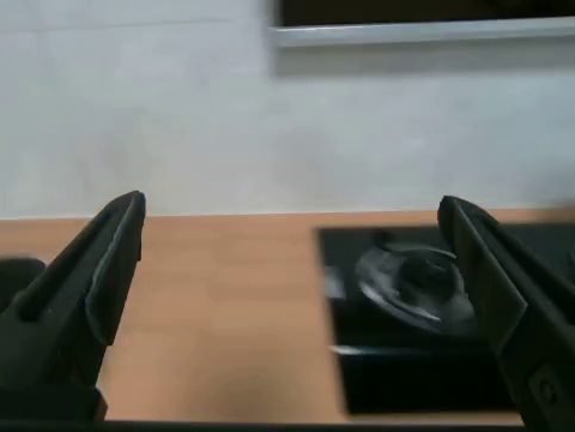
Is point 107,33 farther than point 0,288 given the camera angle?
Yes

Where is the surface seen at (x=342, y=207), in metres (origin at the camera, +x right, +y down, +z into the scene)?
(0.123, -0.021, 0.908)

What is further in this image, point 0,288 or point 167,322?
point 167,322

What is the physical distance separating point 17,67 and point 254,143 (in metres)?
0.476

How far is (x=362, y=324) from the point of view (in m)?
0.601

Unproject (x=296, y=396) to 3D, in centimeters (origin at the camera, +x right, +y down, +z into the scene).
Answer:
(1.0, 23.0, 49.9)

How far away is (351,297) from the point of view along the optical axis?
0.648 m

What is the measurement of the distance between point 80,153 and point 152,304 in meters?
0.402

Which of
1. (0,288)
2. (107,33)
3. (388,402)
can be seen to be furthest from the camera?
(107,33)

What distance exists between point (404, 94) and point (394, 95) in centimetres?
1.8

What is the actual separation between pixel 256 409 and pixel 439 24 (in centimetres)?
63.9

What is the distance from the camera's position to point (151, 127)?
2.590 feet

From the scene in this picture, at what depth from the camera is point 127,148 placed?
2.660 feet

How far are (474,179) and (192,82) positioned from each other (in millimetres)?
643

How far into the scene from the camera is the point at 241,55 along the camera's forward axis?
0.726 m

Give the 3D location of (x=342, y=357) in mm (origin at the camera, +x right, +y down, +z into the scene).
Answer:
(75, 197, 552)

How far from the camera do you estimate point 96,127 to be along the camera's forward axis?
30.79 inches

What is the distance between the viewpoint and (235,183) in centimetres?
86.7

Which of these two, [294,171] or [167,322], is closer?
[167,322]

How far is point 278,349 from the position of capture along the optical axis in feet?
1.828

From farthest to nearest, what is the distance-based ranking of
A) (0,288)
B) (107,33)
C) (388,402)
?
(107,33) → (388,402) → (0,288)

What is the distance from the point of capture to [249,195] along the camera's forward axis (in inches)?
34.95

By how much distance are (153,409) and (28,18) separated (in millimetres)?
693
